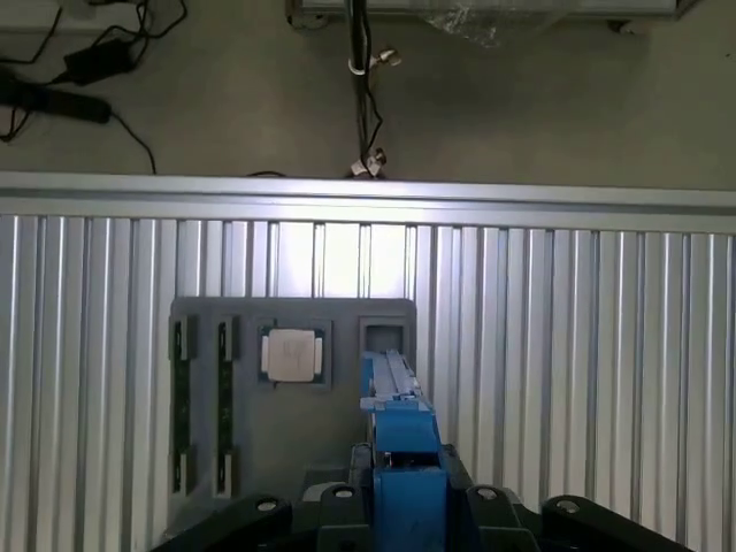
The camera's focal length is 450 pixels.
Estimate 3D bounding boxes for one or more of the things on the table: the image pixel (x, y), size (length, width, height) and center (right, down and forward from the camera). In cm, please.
1. gray plastic tray: [280, 432], [19.7, 18.8, 3.5], [-6.4, 11.3, 36.7] cm

